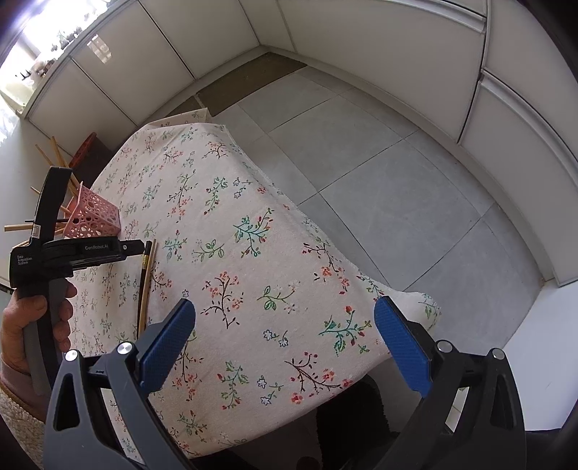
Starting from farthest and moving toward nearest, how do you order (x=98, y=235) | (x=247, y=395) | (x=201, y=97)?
(x=201, y=97) > (x=98, y=235) > (x=247, y=395)

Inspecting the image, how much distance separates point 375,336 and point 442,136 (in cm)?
56.2

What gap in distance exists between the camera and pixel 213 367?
0.190 m

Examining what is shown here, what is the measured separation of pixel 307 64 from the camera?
786 millimetres

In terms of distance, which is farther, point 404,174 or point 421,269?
point 404,174

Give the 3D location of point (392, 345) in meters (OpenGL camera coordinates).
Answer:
(0.049, -0.048, -0.085)

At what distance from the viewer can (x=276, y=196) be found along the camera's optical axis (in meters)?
0.271

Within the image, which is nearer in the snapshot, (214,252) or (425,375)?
(425,375)

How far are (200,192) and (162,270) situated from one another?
0.114 meters

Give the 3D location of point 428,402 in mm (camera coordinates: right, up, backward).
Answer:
(40, -45, -39)

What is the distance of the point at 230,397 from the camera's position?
17.4cm

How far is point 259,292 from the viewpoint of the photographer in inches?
8.05

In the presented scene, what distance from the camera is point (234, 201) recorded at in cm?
25.2

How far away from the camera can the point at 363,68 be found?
478 mm

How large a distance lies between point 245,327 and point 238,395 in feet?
0.237

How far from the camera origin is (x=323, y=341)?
173 millimetres

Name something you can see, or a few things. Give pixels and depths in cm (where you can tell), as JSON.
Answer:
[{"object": "grey tiled floor", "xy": [379, 163], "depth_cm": 51.2}, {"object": "holder", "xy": [93, 217]}]

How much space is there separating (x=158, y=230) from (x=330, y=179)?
41.2 cm
